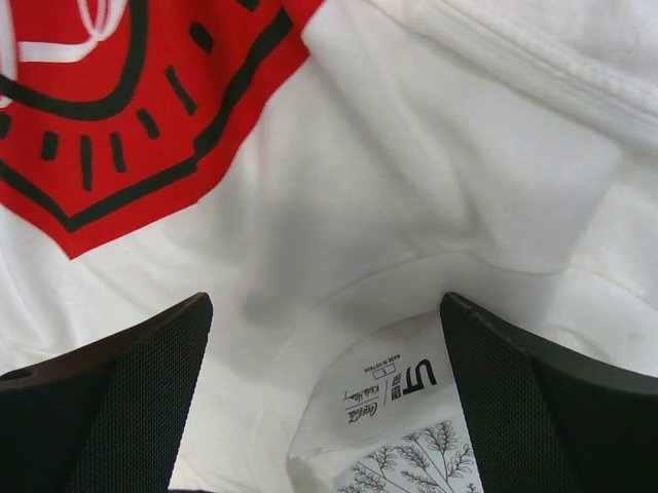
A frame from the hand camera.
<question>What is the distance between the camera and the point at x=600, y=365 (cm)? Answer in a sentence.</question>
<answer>It's about 8.2 cm away.</answer>
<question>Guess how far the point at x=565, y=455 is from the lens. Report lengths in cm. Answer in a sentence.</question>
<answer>That's 7.1 cm.</answer>
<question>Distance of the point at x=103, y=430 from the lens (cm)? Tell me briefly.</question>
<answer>7.9 cm or so.</answer>
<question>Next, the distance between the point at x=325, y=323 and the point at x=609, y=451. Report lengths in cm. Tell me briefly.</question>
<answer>Straight line: 12.1 cm.</answer>
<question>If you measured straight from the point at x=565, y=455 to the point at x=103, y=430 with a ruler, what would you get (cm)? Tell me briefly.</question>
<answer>8.7 cm or so.</answer>
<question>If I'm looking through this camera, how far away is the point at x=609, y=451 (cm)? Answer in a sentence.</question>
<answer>That's 6.0 cm.</answer>
